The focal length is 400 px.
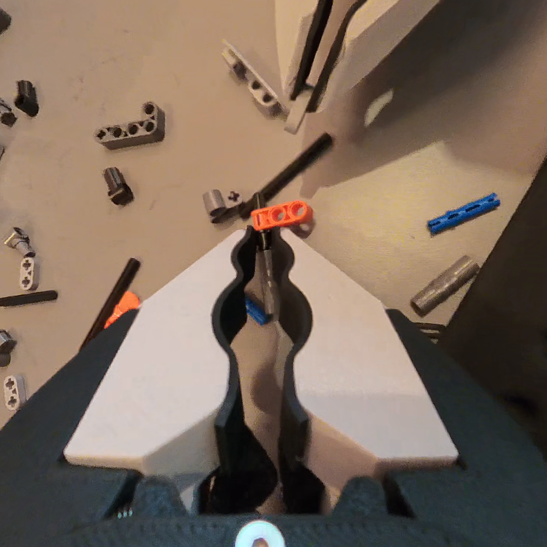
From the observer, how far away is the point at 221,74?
0.17 metres

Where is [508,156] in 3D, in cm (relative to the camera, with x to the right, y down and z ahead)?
(8.2, -4.1, 14.2)

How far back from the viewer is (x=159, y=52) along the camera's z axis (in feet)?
0.60

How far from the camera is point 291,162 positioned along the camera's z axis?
0.529 ft

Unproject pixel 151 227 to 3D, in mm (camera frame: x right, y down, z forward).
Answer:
(-55, -20, 173)

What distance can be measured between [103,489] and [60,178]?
171mm

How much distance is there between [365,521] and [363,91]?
151mm

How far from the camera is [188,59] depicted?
0.589ft

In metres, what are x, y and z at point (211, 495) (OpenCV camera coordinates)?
(-0.025, 0.085, 0.150)

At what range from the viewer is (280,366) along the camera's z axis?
0.498ft

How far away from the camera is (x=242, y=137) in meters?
0.17

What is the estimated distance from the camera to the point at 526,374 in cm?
11.5

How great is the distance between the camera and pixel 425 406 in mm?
72

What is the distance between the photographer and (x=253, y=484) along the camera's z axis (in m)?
0.15
